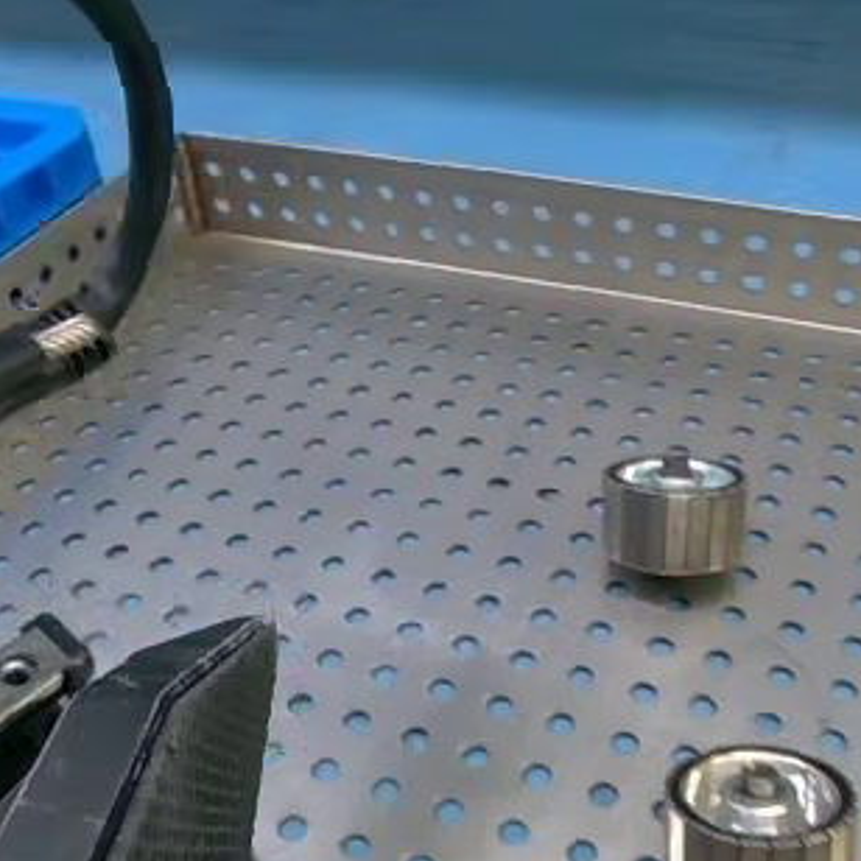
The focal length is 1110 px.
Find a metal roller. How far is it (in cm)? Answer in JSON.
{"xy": [675, 507], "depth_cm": 26.6}
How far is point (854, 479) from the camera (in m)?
0.315
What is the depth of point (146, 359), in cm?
38.5
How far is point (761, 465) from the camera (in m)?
0.324
